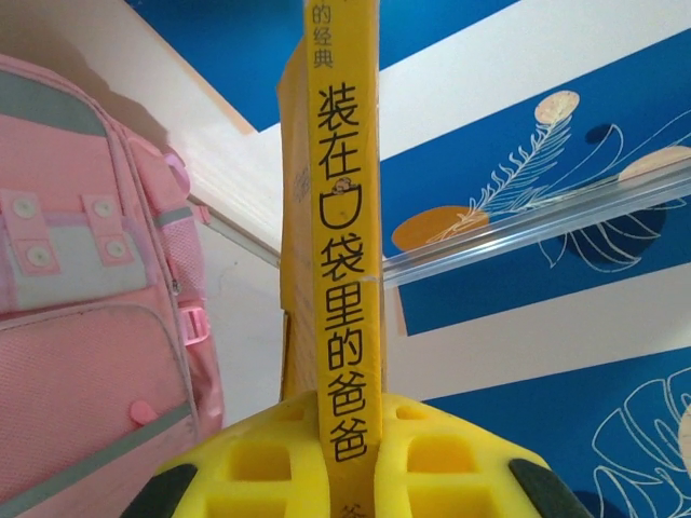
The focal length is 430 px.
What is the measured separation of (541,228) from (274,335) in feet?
1.499

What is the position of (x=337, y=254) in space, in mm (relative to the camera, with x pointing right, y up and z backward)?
(-1, 0, -68)

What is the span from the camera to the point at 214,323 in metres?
0.501

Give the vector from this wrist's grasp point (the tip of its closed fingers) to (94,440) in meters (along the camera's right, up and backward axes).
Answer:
(-0.153, -0.076, -0.159)

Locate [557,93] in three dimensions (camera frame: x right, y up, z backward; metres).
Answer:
(0.241, 0.186, -0.480)

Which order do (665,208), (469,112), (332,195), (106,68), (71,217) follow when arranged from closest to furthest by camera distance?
(332,195)
(71,217)
(106,68)
(469,112)
(665,208)

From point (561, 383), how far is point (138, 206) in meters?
0.602

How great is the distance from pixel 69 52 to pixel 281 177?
25.3cm

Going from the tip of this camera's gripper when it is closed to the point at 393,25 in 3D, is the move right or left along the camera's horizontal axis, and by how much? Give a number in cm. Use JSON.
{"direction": "right", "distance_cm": 4.1}

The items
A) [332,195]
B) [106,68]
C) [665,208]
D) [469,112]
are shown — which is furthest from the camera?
[665,208]

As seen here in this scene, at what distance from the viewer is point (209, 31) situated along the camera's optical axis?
36.7cm

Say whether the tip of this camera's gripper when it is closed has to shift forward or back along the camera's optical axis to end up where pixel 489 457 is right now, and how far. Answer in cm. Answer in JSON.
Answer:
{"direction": "back", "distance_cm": 2.7}

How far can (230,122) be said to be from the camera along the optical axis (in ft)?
1.505

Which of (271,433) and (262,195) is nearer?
(271,433)

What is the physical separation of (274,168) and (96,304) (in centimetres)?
29.8

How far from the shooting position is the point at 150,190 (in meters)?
0.390

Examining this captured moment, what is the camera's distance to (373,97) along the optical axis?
0.219 feet

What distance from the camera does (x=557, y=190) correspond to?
649mm

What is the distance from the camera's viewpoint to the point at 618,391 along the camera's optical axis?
0.583 m

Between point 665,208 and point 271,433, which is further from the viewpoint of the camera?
point 665,208

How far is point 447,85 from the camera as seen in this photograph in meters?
0.453

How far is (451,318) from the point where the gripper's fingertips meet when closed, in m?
0.664

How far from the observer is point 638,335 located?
1.957 ft

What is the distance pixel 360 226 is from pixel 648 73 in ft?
1.841

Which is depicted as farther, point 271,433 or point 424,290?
point 424,290

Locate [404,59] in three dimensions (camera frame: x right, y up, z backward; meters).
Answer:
(0.057, 0.195, -0.419)
